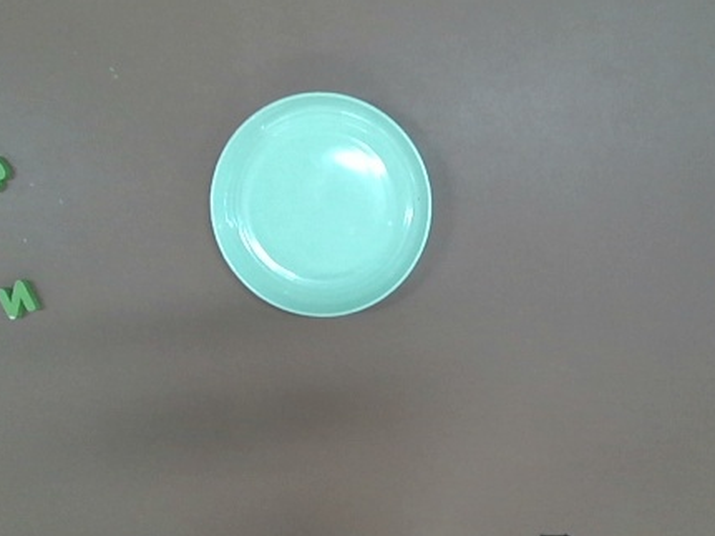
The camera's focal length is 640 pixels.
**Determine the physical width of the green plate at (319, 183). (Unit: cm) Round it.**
It's about 20 cm across.

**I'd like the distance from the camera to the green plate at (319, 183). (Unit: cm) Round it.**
59 cm.

